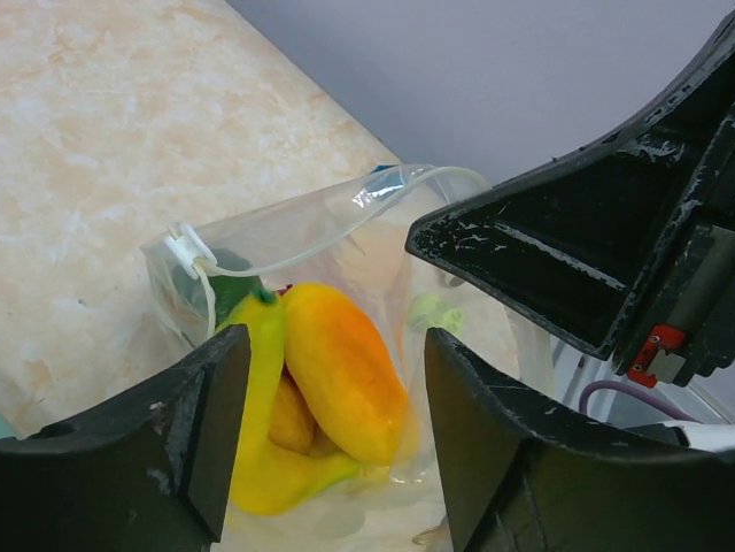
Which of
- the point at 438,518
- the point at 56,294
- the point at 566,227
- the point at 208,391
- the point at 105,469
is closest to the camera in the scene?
the point at 105,469

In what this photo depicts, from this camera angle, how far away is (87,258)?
36.0 centimetres

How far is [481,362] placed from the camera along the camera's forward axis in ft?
0.375

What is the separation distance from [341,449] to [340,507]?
9.3cm

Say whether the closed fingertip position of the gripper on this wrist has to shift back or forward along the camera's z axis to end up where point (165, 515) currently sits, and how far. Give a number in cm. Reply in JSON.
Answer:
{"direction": "back", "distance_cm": 7.2}

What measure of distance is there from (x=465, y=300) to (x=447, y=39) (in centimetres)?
27.8

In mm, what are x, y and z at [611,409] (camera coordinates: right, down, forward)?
(250, 138, 525)

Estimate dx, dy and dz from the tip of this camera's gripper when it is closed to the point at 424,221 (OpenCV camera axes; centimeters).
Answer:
(3.1, -3.9, 3.6)

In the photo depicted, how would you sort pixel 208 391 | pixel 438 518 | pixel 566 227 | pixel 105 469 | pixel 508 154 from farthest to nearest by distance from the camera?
pixel 508 154
pixel 438 518
pixel 566 227
pixel 208 391
pixel 105 469

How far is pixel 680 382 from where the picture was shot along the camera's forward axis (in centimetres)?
14.2

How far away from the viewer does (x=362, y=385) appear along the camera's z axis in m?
0.281

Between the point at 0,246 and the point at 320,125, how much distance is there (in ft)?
1.117

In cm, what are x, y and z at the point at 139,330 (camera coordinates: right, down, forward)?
(-16.6, 4.0, 35.0)

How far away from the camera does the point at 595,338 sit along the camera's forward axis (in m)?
0.160

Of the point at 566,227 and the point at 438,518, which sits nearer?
the point at 566,227

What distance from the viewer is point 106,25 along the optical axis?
492mm

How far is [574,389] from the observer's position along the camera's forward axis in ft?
1.682

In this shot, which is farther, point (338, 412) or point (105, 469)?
point (338, 412)

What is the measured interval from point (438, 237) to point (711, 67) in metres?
0.090

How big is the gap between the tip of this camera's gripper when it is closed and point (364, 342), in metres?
0.145

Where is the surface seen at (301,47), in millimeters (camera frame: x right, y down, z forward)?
(-86, -293, 632)

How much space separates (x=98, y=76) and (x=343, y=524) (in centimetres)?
45.0

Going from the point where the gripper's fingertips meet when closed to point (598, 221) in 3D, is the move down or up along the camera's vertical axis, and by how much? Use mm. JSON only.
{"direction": "up", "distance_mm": 36}

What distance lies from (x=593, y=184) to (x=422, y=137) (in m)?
0.478

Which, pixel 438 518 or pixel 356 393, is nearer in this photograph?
pixel 356 393

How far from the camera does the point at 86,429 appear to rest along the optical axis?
71mm

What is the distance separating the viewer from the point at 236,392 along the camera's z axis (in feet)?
0.420
